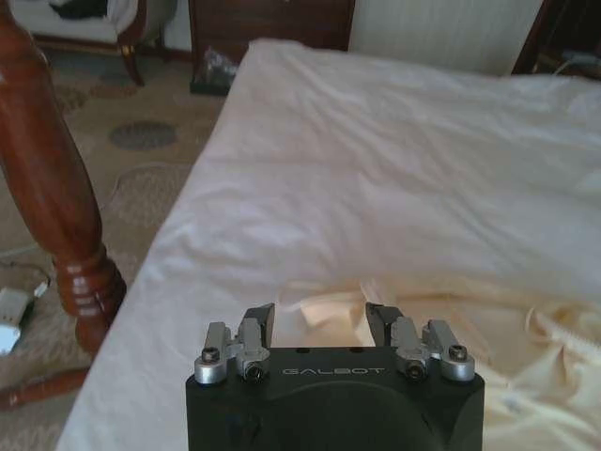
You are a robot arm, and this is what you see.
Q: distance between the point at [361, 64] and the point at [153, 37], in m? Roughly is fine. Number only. 2.07
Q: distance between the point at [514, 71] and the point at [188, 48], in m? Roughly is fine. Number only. 2.89
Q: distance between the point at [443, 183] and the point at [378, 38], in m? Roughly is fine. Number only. 2.94
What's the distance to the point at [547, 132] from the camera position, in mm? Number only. 1043
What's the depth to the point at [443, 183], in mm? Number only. 706
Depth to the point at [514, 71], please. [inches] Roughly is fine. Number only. 129
